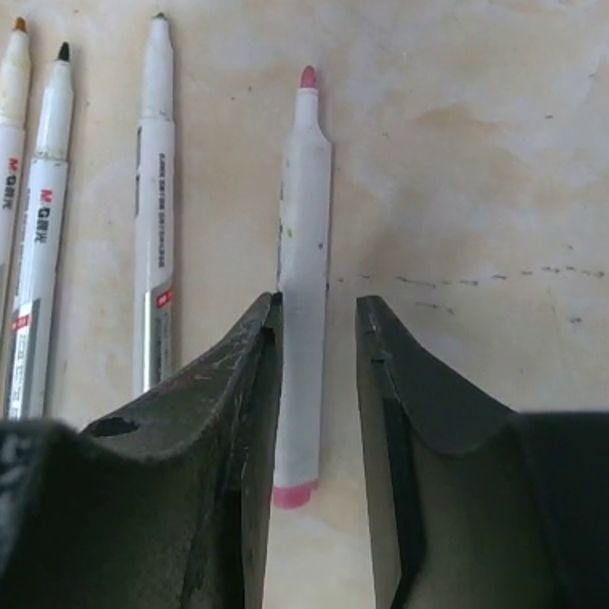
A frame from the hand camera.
### Where does the white pen near (5, 141) sit laterally compared with the fingertips in cm? A rough figure will do. Answer in JSON. Use signs: + is left.
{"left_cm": 9}

### Find the distance between the white pen near (5, 141) and the camera. In cm, please. A rough figure will do. Answer in JSON.
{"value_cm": 18}

